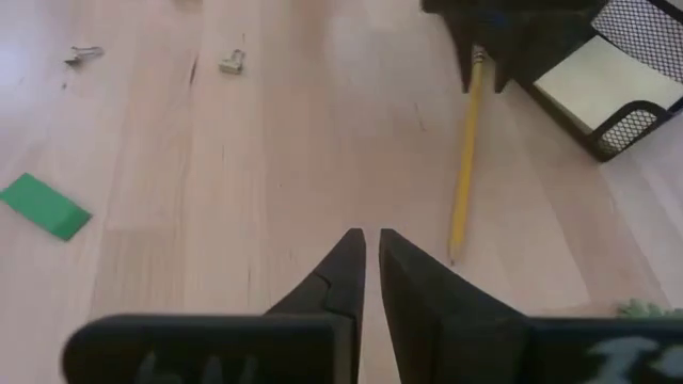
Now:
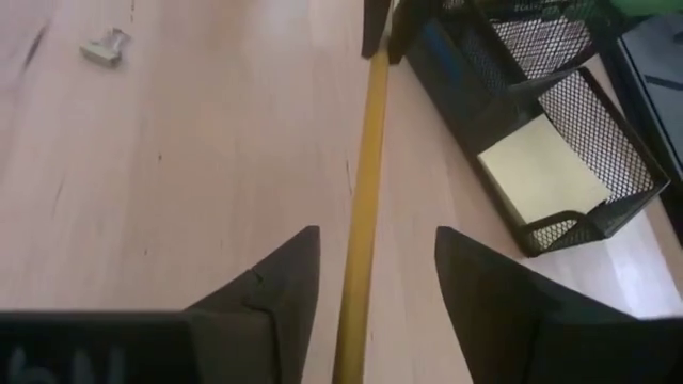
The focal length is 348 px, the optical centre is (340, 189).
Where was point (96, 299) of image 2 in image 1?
[258, 215]
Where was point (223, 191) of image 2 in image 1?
[326, 140]
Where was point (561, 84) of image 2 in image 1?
[611, 3]
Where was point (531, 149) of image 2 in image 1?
[589, 67]
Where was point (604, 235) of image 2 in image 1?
[672, 114]
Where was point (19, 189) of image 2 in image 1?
[202, 155]
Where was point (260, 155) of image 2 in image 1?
[348, 113]
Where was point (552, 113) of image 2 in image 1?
[607, 33]
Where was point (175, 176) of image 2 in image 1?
[292, 135]
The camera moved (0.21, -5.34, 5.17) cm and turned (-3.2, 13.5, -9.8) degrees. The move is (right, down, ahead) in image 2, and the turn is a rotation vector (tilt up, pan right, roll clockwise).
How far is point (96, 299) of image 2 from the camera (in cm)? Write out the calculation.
In image 1: (258, 215)
Lens distortion: small
Without the rotation = (258, 215) rotated by (3.2, -13.5, 9.8) degrees = (163, 174)
Disparity in y = 174 - 299 = -125 px
Pixels from centre = 174 - 189 = -15 px
Depth = (focal length * move down - pixels from centre * move ahead) / disparity = (348 * (-5.34) - (-15) * 5.17) / (-125) = (-1858.32 - (-77.55)) / (-125) = -1780.77 / (-125) = 14.2 cm
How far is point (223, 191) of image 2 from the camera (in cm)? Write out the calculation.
In image 1: (326, 140)
Lens distortion: small
Without the rotation = (326, 140) rotated by (3.2, -13.5, 9.8) degrees = (252, 109)
Disparity in y = 109 - 191 = -82 px
Pixels from centre = 109 - 189 = -80 px
Depth = (focal length * move down - pixels from centre * move ahead) / disparity = (348 * (-5.34) - (-80) * 5.17) / (-82) = (-1858.32 - (-413.6)) / (-82) = -1444.72 / (-82) = 17.6 cm
